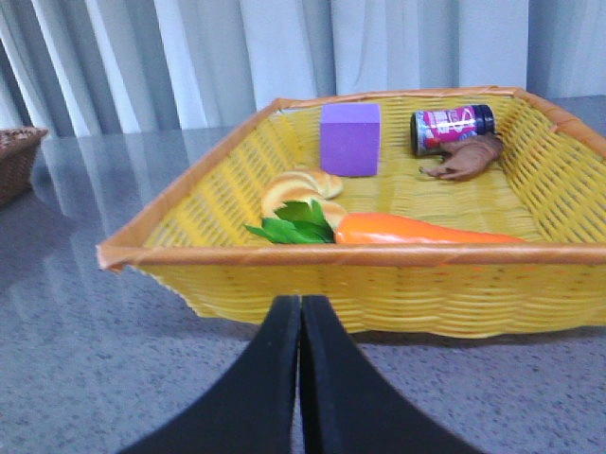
depth reading for the purple cube (centimeters):
45
sensor-to-yellow basket distance (centimeters):
36
range to the carrot (centimeters):
30
breadth of the purple cube (centimeters):
6
